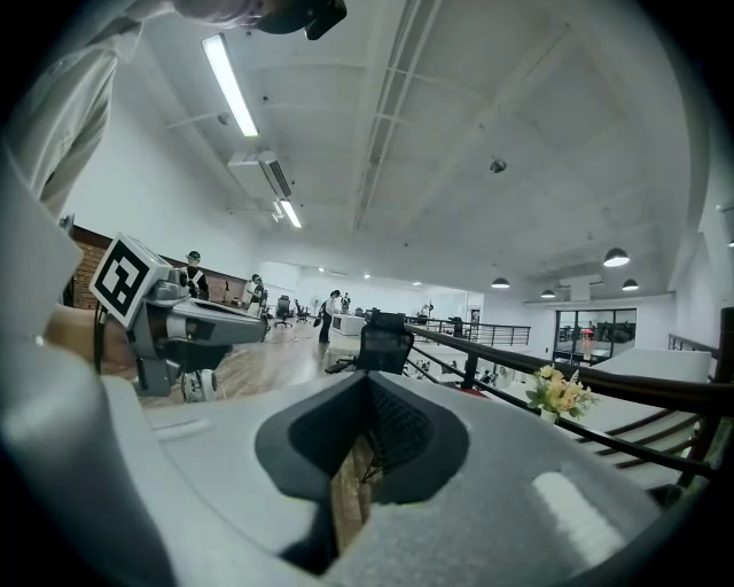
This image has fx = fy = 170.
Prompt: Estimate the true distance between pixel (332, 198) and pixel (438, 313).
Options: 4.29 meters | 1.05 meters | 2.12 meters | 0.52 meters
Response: 4.29 meters

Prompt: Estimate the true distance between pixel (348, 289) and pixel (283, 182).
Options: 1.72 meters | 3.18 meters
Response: 3.18 meters

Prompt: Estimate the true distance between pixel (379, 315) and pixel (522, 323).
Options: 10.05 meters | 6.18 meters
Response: 6.18 meters

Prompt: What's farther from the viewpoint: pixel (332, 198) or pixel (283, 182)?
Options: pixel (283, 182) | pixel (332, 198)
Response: pixel (332, 198)

